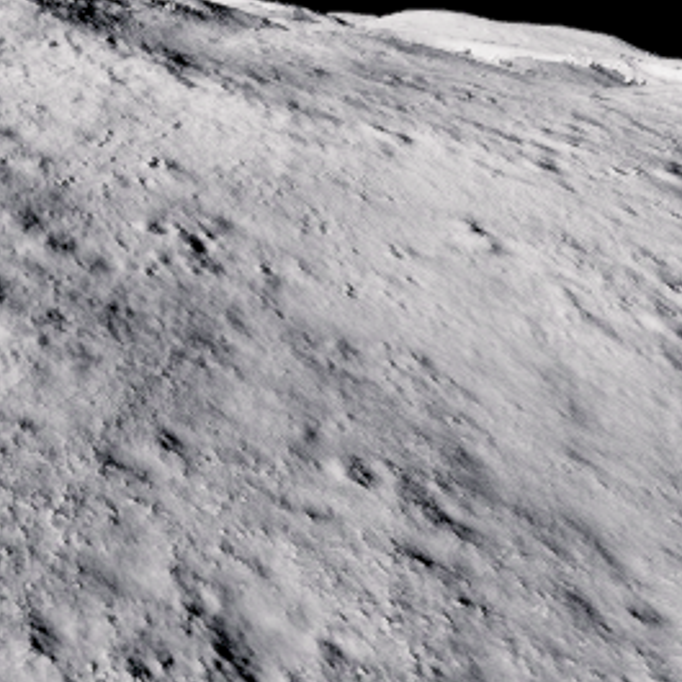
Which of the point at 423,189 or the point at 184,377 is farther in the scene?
the point at 423,189

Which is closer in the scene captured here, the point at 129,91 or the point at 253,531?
the point at 253,531

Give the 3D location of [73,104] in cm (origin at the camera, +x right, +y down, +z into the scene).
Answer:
(-837, -723, 2582)

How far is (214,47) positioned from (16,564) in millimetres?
37488

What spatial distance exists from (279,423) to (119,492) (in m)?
3.17

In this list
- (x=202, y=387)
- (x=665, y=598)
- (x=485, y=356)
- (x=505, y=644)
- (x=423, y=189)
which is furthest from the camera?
(x=423, y=189)

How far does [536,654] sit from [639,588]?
2.40 meters

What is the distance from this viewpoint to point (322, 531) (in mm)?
10374

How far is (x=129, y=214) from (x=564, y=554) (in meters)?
12.0

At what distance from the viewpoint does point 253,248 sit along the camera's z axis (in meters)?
18.6

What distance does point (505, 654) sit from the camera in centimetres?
922

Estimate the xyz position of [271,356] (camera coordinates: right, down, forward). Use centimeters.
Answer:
(-126, 31, 1442)

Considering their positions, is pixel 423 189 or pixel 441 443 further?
pixel 423 189

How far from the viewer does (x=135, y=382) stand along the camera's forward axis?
1249 centimetres

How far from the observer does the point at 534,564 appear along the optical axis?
35.9 feet

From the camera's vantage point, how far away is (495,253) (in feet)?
72.0

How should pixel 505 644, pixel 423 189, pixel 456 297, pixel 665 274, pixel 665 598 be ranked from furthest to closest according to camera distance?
pixel 423 189 → pixel 665 274 → pixel 456 297 → pixel 665 598 → pixel 505 644

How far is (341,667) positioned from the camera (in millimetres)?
8340

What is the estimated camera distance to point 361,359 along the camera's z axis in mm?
15187

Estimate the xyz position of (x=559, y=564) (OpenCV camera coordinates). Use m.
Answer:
(2.76, 2.96, 11.12)

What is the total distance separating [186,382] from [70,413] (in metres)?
2.17

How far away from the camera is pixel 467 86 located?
4020 centimetres

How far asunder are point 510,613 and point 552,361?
8.00 m
